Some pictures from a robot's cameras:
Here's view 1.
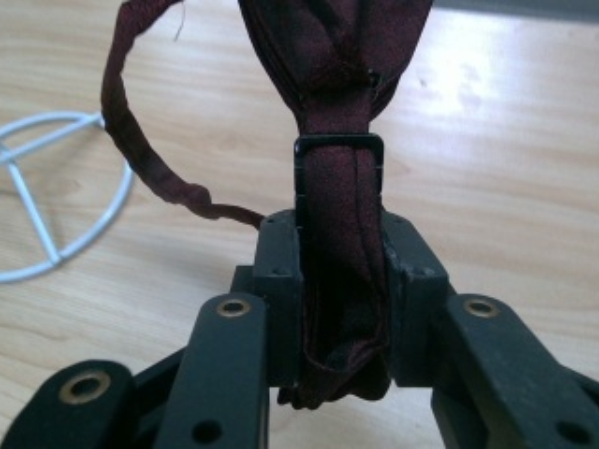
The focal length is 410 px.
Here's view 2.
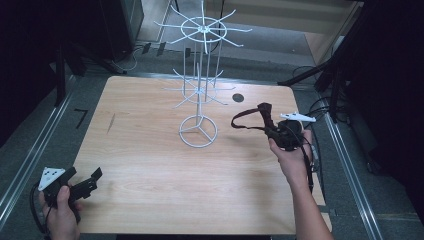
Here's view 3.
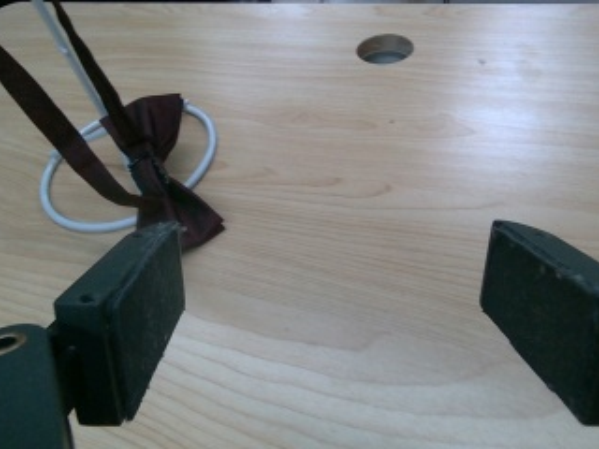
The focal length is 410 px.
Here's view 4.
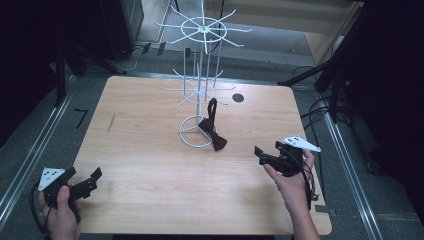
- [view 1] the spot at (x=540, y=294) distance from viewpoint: 8.5 inches
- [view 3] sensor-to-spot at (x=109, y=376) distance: 2.6 inches
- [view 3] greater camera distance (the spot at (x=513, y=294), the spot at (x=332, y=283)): the spot at (x=332, y=283)
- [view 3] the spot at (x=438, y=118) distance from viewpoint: 11.3 inches
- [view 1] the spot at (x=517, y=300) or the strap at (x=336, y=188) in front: the strap at (x=336, y=188)
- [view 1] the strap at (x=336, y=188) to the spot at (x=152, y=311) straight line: 6.8 inches
